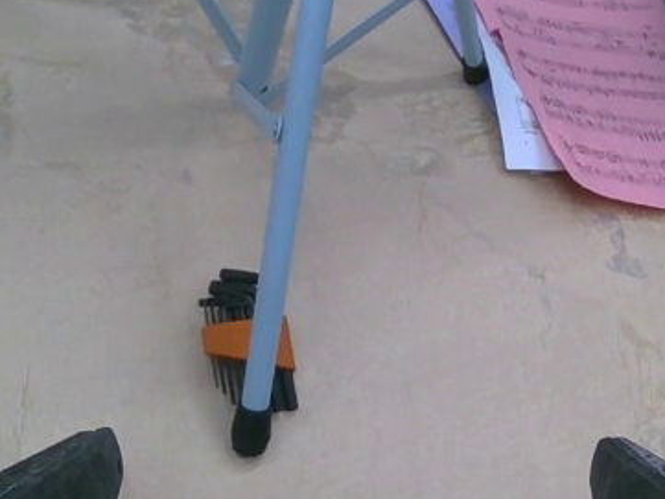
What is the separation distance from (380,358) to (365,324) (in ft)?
0.072

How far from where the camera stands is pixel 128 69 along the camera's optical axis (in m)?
0.519

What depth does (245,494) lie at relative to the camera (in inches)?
15.01

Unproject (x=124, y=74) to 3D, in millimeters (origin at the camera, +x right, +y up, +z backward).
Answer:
(-128, 108, -516)

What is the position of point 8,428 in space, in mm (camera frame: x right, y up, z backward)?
(-148, -83, -370)

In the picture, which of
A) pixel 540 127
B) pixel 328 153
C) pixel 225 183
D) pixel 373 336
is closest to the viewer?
pixel 373 336

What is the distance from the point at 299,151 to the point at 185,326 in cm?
13.2

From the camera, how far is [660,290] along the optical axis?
0.542 m

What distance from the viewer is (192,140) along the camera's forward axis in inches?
19.71

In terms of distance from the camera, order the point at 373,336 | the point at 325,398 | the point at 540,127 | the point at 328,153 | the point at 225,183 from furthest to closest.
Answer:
the point at 540,127, the point at 328,153, the point at 225,183, the point at 373,336, the point at 325,398

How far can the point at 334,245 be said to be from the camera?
48.5 cm

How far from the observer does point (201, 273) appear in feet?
1.465

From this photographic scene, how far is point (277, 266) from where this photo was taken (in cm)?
35.5

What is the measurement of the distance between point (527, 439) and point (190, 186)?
246 mm

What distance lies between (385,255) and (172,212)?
0.129m

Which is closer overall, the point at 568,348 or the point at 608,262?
the point at 568,348

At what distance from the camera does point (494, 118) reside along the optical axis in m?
0.595

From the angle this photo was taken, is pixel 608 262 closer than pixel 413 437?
No

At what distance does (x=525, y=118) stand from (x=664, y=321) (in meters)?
0.178

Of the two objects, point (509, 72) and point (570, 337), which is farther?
point (509, 72)

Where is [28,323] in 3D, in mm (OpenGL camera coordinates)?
(-149, -37, -403)

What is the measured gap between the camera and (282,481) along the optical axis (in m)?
0.390

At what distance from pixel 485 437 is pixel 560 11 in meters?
0.422
